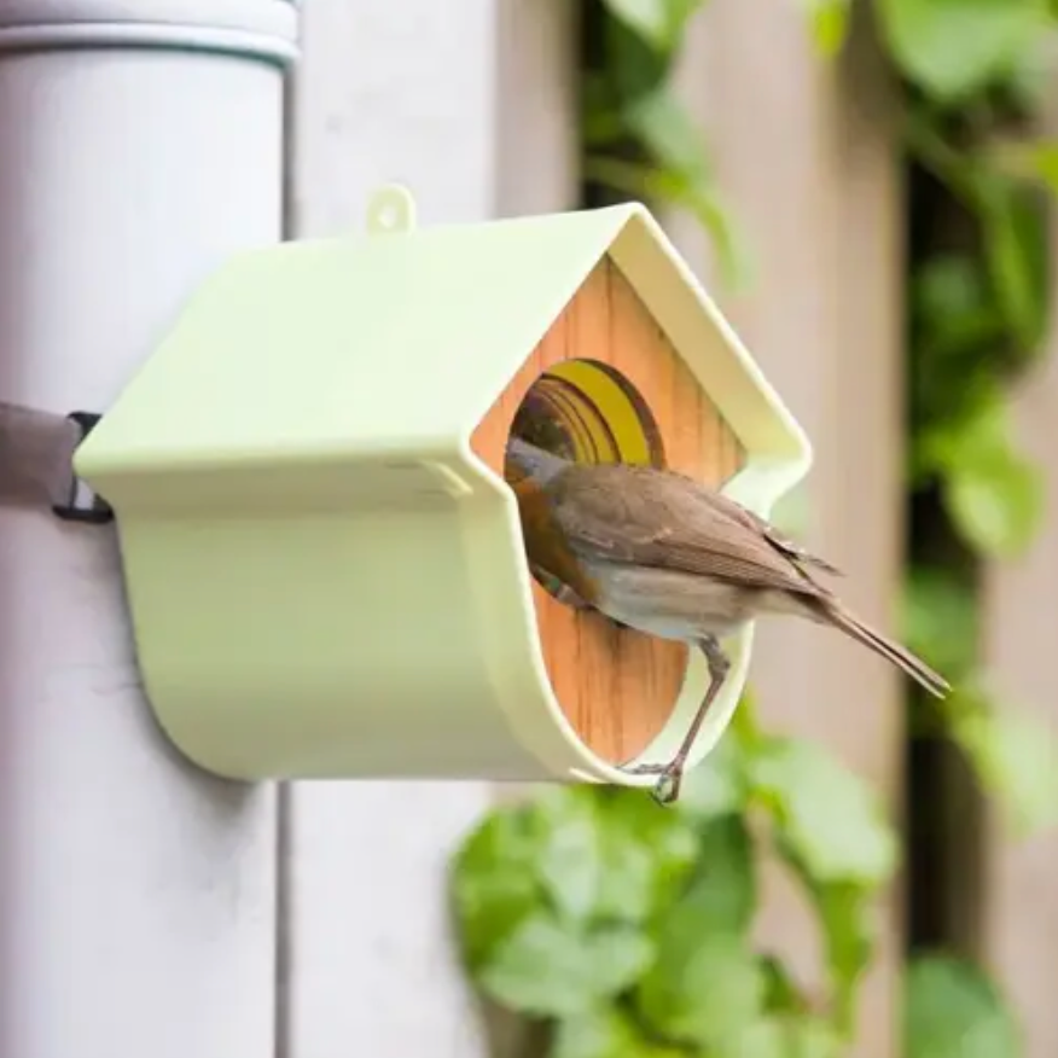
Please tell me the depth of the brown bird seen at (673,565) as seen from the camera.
1184 mm

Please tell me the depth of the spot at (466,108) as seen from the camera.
1438 mm

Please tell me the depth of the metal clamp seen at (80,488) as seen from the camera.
1156 mm

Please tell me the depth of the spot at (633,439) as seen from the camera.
1240 mm

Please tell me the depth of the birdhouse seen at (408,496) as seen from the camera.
1092 mm

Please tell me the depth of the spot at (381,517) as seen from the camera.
1106 mm

